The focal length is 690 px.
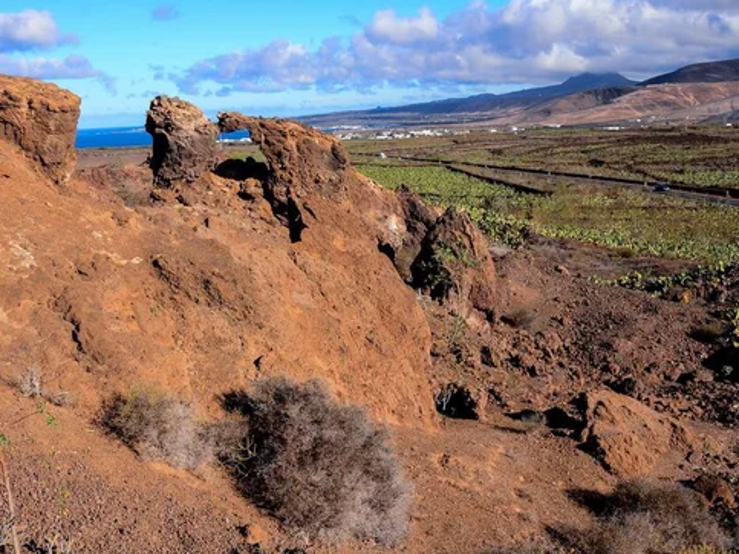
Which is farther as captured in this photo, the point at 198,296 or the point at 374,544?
the point at 198,296

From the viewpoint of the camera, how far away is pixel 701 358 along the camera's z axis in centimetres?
1563

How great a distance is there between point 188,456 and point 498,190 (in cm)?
4930

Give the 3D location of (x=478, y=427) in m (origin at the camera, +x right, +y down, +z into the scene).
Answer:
(1.79, 2.49, 11.29)

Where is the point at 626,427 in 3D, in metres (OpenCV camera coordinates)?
(4.19, 2.46, 11.10)

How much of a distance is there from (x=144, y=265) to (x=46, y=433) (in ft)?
9.86

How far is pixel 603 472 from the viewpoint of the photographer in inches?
411

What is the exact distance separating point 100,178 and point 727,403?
13.4 m

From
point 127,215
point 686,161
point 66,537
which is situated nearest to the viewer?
point 66,537

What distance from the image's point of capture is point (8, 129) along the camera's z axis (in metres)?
10.6

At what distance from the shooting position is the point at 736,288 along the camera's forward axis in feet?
65.3

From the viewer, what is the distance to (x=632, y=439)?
10.9 meters

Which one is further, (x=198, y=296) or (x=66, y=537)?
(x=198, y=296)

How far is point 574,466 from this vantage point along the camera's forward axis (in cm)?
1040

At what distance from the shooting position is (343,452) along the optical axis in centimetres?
765

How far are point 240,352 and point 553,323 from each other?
10.4m

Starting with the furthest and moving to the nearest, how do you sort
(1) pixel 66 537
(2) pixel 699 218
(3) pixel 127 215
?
1. (2) pixel 699 218
2. (3) pixel 127 215
3. (1) pixel 66 537

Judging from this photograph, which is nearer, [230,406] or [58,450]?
[58,450]

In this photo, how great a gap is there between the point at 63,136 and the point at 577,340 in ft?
39.5

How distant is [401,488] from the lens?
779 cm

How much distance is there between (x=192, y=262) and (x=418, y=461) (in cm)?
414

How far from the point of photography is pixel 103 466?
7024 mm

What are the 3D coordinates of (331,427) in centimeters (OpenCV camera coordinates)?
(-43, 170, 776)
